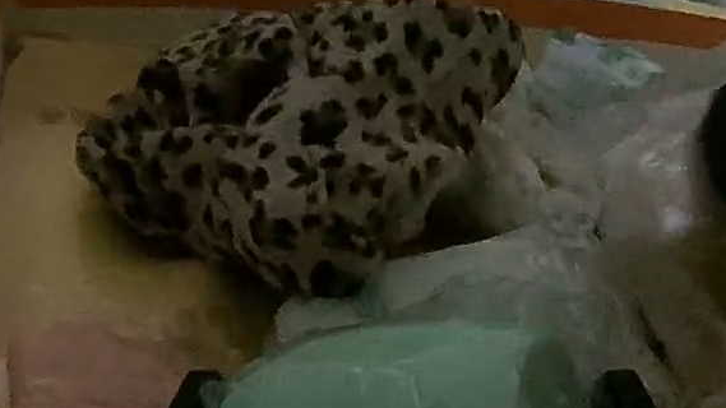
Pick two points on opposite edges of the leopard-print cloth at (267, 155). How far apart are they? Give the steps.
Actual size ~ 6.6 cm
Edges: (207, 256), (362, 0)
Size in the image = sqrt((362 - 207)**2 + (256 - 0)**2) = 299 px
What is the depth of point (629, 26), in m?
0.290
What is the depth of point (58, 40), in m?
0.218
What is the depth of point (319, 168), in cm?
14.3
